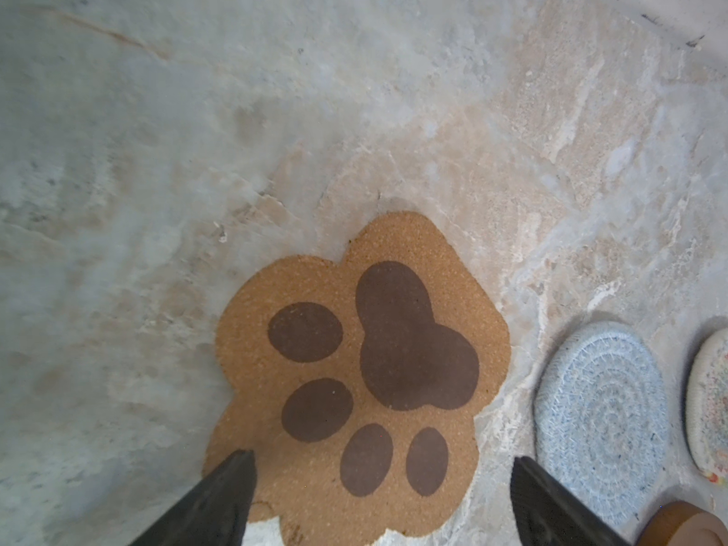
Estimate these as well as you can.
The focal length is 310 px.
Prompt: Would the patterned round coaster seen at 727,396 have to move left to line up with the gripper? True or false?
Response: True.

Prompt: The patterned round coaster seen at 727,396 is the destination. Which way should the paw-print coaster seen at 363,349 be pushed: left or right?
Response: Right.

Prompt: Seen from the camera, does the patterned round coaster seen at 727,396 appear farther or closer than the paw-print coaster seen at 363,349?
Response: Farther.

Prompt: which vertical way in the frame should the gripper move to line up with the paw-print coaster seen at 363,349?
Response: Up.

